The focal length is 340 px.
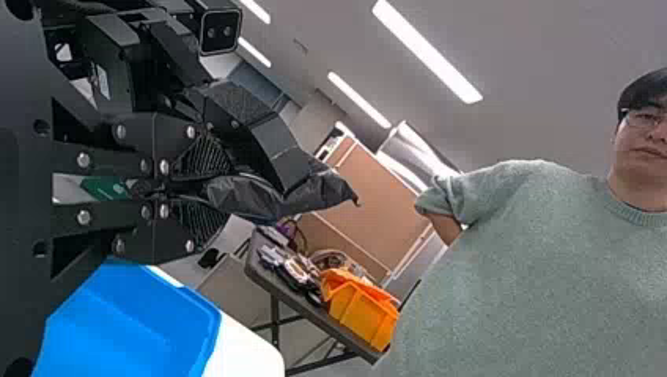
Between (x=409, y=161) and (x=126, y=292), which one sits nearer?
(x=126, y=292)

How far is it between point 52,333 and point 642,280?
2.917 ft

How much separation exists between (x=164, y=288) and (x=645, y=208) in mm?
884

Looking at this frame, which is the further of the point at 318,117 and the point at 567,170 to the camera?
the point at 318,117

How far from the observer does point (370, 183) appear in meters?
3.826

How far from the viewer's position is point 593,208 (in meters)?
0.684

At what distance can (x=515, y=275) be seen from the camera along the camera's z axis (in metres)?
0.667

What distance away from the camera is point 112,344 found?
432 mm

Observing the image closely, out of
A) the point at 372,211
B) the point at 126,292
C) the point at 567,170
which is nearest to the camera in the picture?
the point at 126,292

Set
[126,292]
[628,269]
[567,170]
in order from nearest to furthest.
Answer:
[126,292]
[628,269]
[567,170]

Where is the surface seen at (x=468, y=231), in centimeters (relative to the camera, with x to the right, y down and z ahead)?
(30.5, 10.6, 80.5)

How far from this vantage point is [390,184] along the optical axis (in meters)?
3.849

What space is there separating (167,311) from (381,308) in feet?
3.174

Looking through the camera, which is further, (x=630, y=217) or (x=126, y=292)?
(x=630, y=217)

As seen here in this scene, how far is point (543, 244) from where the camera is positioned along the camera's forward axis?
671 millimetres

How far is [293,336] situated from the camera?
2138 mm

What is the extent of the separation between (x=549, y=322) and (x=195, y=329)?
60.0 centimetres

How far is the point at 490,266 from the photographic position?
707mm

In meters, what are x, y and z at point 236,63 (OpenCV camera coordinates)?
(-1.785, -2.162, 5.952)

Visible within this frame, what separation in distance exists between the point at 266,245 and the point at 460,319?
1.051 metres

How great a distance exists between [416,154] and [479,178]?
4.193 m

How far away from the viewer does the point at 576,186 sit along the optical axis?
726 millimetres

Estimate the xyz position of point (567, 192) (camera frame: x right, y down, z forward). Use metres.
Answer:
(0.483, 0.012, 0.717)
